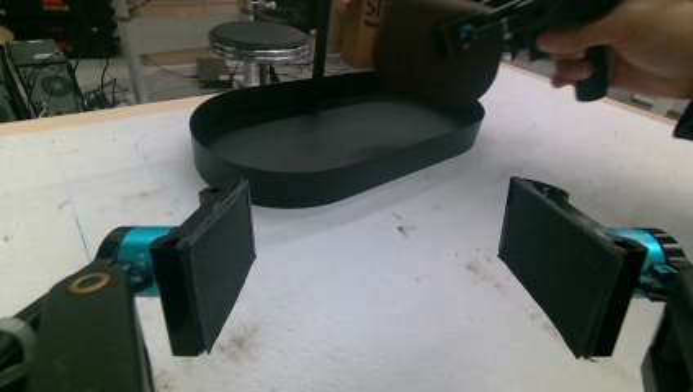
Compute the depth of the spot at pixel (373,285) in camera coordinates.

approx. 203mm

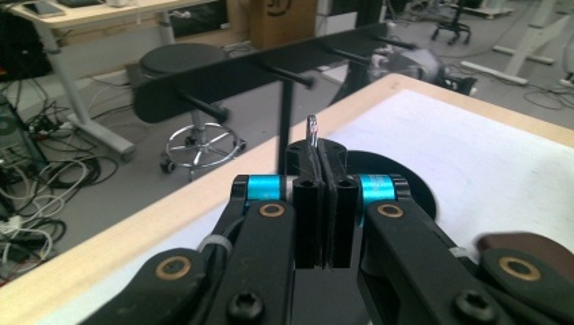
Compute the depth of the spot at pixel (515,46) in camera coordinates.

approx. 2953mm

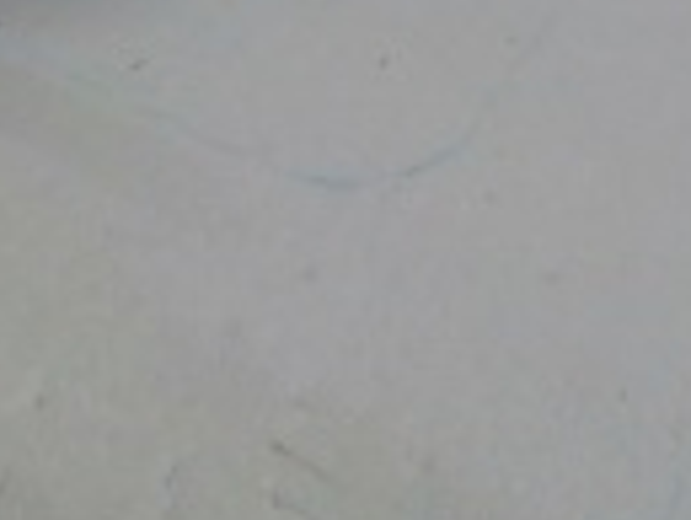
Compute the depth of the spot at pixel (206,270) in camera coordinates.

approx. 229mm

